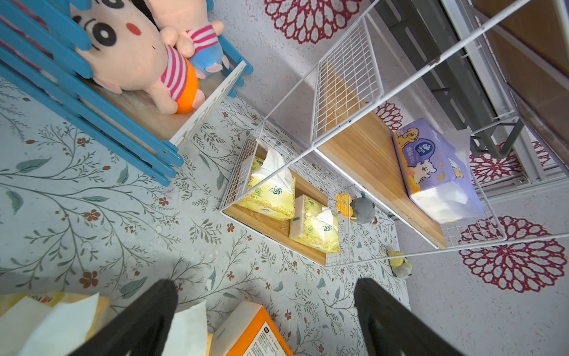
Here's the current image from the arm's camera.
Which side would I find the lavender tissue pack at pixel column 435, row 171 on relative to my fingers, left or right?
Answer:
right
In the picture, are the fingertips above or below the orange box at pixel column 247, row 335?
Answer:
above
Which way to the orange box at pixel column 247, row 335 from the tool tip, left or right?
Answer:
left
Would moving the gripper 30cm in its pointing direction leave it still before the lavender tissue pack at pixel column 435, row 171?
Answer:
no
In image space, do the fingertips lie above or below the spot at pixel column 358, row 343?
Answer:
above
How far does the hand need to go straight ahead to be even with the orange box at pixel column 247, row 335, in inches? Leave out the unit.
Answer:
3.6
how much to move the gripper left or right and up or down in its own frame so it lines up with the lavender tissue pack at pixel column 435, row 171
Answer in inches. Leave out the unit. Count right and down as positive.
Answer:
9.3, 1.3
